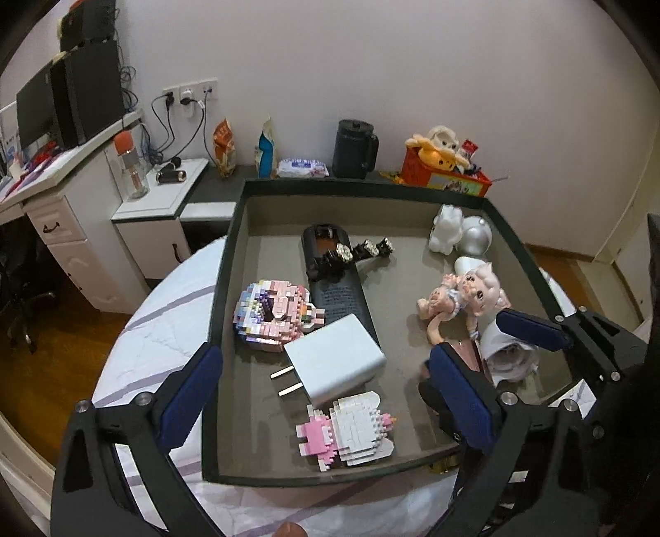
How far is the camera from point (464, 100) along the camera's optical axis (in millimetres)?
755

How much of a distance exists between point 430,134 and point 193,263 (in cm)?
85.6

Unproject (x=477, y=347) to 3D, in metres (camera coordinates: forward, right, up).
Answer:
(0.179, 0.129, -0.064)

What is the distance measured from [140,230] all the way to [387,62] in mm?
1080

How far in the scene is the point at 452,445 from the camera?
132mm

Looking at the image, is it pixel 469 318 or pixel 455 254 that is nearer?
pixel 469 318

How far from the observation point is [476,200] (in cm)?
25.4

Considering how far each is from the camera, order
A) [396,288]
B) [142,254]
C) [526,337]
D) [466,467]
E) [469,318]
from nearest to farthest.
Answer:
[466,467], [526,337], [469,318], [396,288], [142,254]

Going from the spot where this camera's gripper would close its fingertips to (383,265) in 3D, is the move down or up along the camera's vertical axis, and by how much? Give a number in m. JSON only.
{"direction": "up", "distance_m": 0.041}

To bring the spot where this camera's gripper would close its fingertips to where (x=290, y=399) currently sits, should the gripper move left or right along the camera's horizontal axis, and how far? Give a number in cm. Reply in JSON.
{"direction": "left", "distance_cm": 2.2}

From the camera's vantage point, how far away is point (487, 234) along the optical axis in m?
0.22

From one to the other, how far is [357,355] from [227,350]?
8.0 centimetres

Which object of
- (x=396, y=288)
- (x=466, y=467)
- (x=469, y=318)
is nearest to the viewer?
(x=466, y=467)

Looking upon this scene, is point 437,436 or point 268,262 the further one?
point 268,262

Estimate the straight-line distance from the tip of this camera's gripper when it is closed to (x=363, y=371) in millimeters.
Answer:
32

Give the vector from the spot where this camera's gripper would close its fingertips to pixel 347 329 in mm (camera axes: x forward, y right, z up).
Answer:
(20, 15, 0)

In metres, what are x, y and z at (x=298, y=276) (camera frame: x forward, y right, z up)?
(0.219, -0.022, -0.005)

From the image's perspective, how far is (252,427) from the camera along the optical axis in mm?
137

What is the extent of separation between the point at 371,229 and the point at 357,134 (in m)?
0.67

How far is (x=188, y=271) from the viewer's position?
0.22 m

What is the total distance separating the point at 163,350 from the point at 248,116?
94.7 cm

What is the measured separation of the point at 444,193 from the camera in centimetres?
24.7

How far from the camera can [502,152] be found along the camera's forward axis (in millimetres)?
915

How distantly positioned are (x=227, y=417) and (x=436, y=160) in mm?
883

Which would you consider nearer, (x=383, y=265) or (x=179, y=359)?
(x=179, y=359)

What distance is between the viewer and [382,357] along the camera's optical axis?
0.14 m

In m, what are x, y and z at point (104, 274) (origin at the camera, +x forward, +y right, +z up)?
(0.675, -0.804, -0.010)
